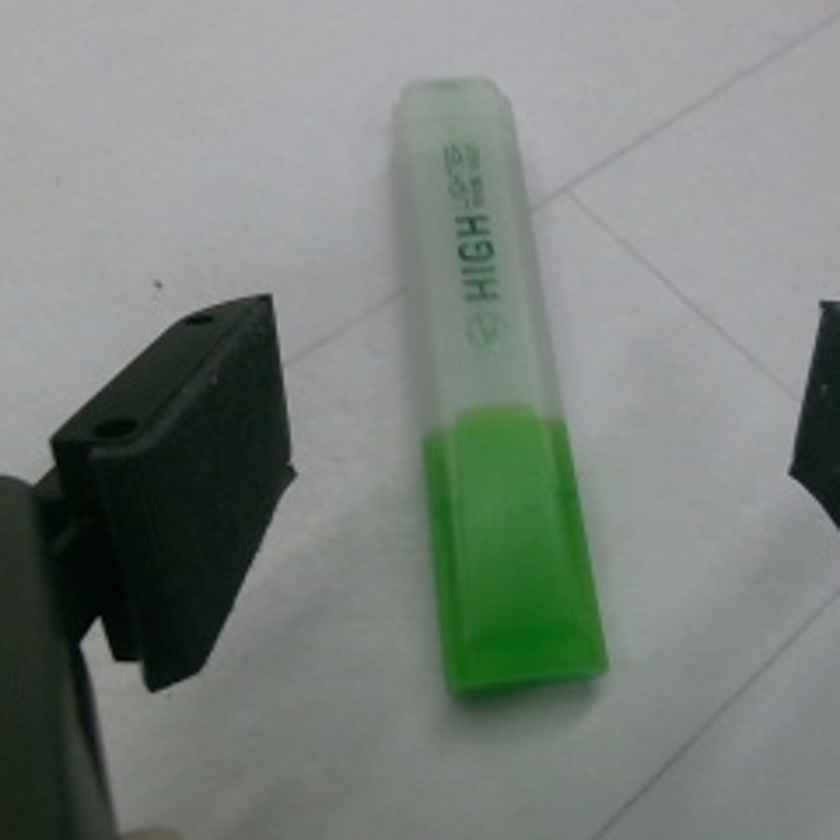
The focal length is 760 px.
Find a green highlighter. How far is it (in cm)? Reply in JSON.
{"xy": [498, 390], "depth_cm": 12.7}
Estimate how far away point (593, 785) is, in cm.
11.2
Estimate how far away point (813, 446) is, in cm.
10.4
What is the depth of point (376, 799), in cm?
11.1
